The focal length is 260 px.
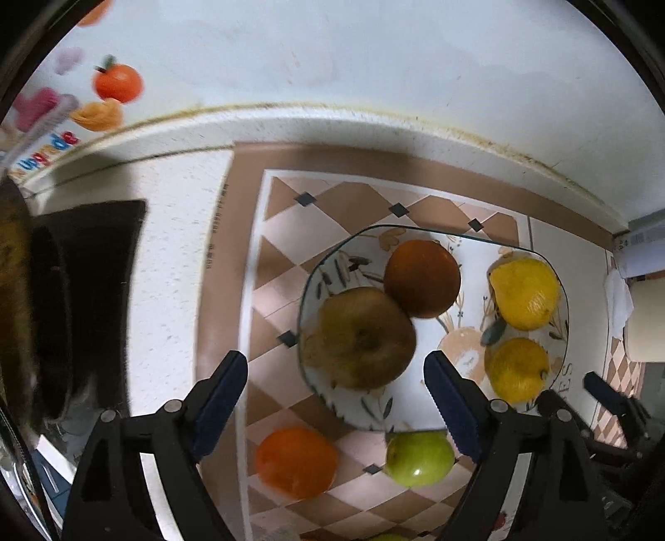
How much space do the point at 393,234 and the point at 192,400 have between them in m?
0.168

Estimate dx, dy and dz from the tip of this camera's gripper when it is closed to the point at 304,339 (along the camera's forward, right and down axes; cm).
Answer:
(4.0, -2.0, 0.4)

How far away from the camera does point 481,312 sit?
0.200m

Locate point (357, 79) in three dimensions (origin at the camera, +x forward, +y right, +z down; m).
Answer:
(0.145, 0.017, -0.152)

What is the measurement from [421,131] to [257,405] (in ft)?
0.893

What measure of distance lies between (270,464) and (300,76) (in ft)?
0.932

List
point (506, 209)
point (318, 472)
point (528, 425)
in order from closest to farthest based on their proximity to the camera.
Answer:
point (528, 425) < point (318, 472) < point (506, 209)

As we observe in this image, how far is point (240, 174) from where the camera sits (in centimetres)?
21.1

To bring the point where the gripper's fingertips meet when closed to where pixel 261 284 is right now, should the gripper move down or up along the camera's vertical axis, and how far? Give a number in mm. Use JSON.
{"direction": "up", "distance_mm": 34}

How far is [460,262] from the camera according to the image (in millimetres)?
198

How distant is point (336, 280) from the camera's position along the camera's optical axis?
0.187m

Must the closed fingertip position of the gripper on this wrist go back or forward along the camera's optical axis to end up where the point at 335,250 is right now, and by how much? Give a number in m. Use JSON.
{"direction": "forward", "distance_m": 0.048}

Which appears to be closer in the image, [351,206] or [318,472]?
[318,472]

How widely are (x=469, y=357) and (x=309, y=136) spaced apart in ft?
0.805

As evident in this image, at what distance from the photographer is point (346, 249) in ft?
0.598

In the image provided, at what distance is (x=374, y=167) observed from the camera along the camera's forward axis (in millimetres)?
218

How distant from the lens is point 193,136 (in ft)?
0.630

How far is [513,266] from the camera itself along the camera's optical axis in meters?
0.167

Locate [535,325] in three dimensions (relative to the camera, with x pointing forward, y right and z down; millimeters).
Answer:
(157, 164, 35)

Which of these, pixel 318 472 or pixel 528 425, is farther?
pixel 318 472

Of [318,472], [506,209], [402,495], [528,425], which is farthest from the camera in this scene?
[506,209]

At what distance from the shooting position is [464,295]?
0.201 m

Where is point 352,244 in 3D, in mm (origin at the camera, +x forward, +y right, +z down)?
(182, 13, -28)

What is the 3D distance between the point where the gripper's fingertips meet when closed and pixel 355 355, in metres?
0.013

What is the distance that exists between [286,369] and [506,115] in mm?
286

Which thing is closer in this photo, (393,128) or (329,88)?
(329,88)

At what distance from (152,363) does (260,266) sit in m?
0.145
